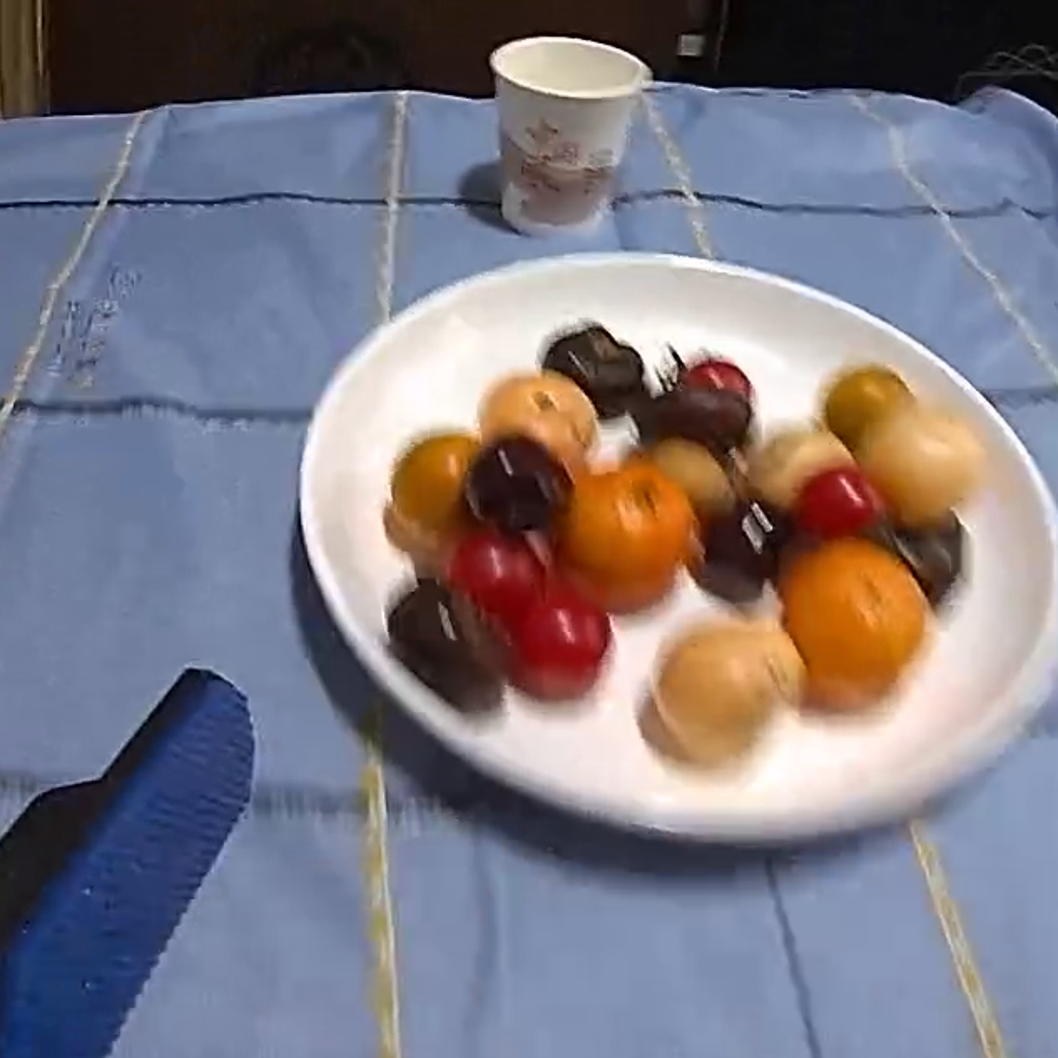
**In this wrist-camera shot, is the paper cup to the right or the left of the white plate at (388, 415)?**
Right.

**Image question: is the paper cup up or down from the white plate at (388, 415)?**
Up.

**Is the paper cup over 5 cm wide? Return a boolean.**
True

